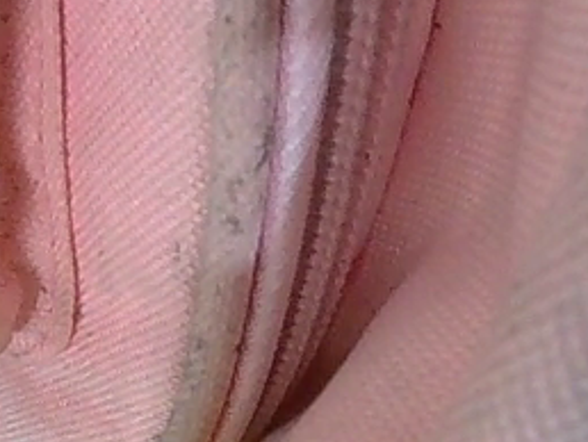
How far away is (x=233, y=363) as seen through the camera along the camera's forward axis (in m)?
0.073

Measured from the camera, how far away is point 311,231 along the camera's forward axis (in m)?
0.070

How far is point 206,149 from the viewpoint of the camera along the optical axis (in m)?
0.066

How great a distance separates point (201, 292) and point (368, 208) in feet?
0.048

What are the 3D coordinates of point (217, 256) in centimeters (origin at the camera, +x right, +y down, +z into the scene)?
(-0.6, 0.3, 6.9)

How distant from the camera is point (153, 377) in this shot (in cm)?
7.7

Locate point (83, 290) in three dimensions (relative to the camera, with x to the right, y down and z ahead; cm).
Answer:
(-1.9, 0.6, 8.0)

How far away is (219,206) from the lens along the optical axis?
0.220 feet

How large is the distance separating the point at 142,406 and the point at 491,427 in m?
0.039

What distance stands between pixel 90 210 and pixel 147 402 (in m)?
0.018

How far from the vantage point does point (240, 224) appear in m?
0.067

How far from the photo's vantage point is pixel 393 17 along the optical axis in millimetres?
62

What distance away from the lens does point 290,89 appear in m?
0.063

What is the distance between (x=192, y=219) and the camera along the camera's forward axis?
0.069 metres

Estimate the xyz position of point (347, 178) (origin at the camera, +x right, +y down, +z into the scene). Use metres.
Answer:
(0.004, -0.003, 0.067)

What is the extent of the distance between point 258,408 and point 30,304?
0.080ft
